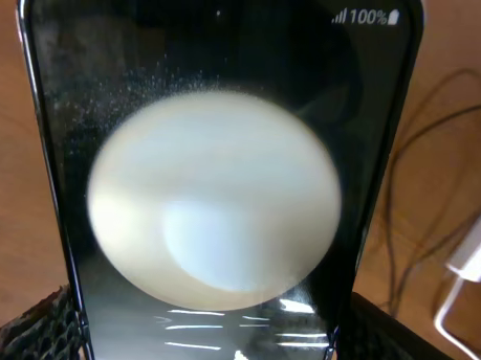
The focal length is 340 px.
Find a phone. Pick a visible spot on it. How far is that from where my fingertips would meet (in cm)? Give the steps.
Where the fingertips would meet: pixel (212, 310), depth ≈ 9.5 cm
Phone: pixel (313, 55), depth ≈ 6.6 cm
Ahead = object depth − fingertip depth = 6.6 − 9.5 = -2.9 cm
Right of the fingertips ≈ 2.0 cm
Down from the fingertips ≈ -6.0 cm
Distance = √(ahead² + right² + down²) = √((-2.9)² + 2.0² + (-6.0)²) = 7.0 cm
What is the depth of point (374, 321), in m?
0.08
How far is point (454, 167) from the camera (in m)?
0.47
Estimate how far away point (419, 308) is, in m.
0.55
